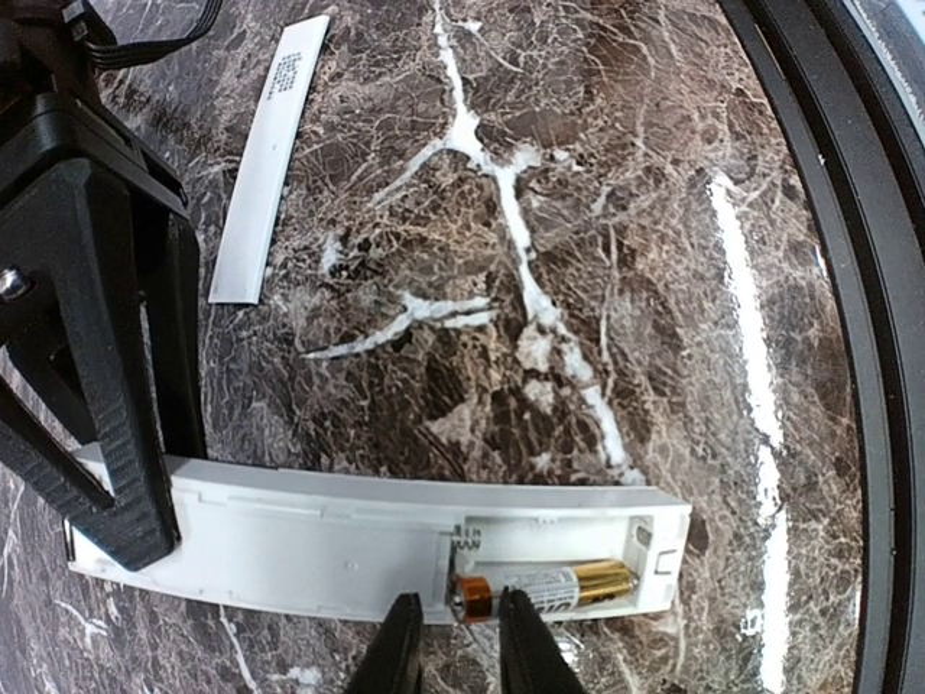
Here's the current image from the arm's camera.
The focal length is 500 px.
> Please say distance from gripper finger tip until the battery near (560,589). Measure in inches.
0.9 in.
